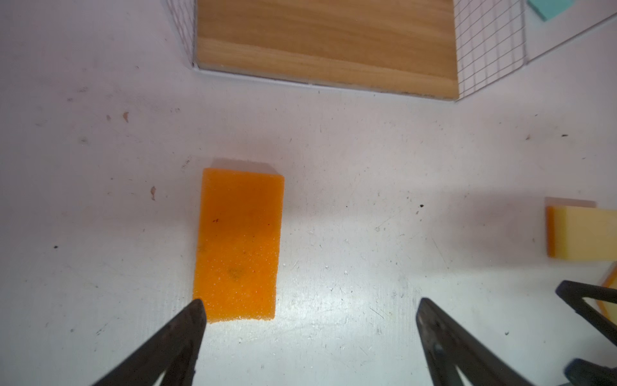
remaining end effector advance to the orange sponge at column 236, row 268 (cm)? Around 7.4 centimeters to go.
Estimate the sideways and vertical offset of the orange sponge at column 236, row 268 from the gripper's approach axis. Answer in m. The gripper should go 0.061 meters to the left and 0.050 meters down.
